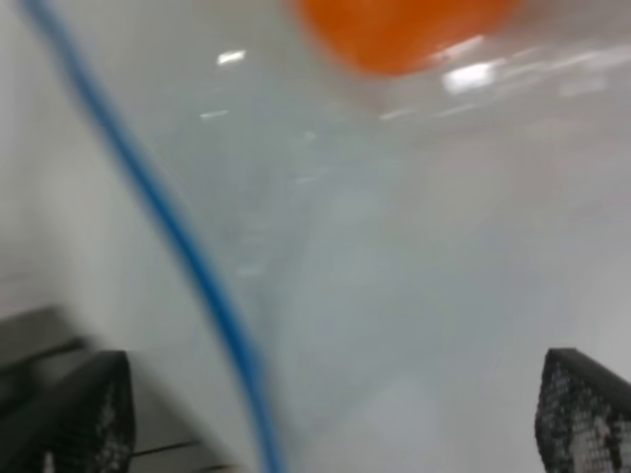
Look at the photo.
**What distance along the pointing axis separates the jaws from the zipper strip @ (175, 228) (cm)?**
28.5

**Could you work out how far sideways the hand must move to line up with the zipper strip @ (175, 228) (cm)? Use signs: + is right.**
-9.8

